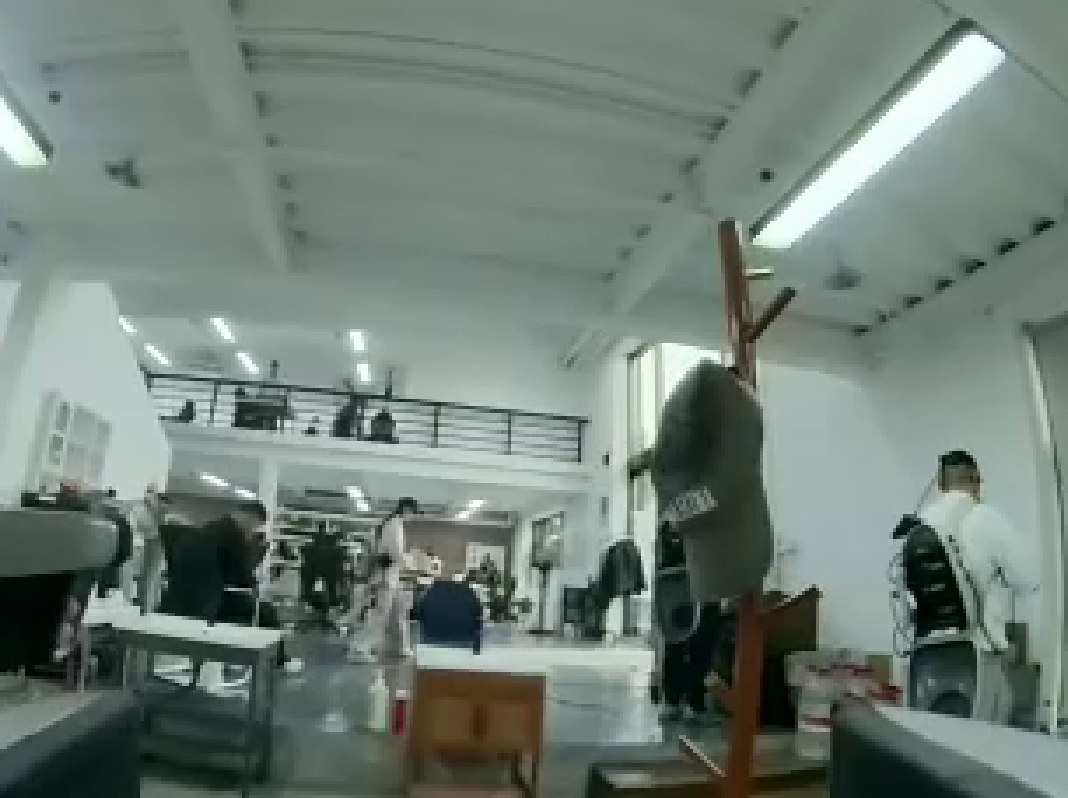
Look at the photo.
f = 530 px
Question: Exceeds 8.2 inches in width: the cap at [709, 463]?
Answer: No

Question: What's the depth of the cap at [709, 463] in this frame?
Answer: 23.2 inches

